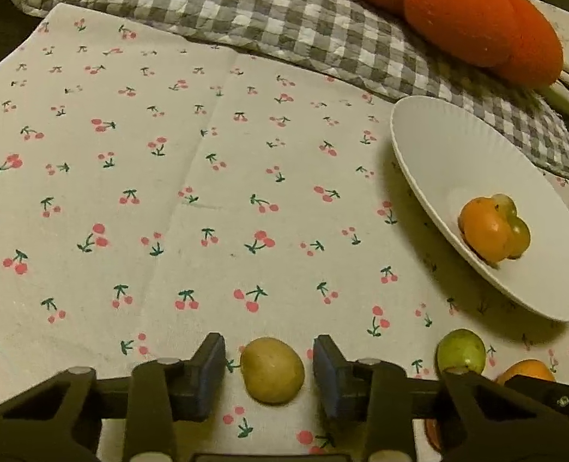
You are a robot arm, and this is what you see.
I'd like the distance from the camera to the spot at column 168, row 67. Roughly is fine. Answer: 300 mm
Any idea how far the spot at column 500, row 359 is from the spot at column 541, row 201? Roughly is fine. Answer: 176 mm
What's the distance to the spot at column 423, row 138 from the camera position? Roughly is fine. Answer: 296 mm
Estimate the distance from the camera to the spot at column 427, row 296. Roughly is fine. Answer: 228 mm
Okay, the spot at column 417, row 79 versus the spot at column 541, row 201: which one's closer to the camera? Answer: the spot at column 541, row 201
Which of these is closer to the viewer: the spot at column 500, row 359 or the spot at column 255, row 131? Answer: the spot at column 500, row 359
How far from the spot at column 423, row 138 is the spot at column 168, row 67? Roughly is fine. Answer: 209 mm
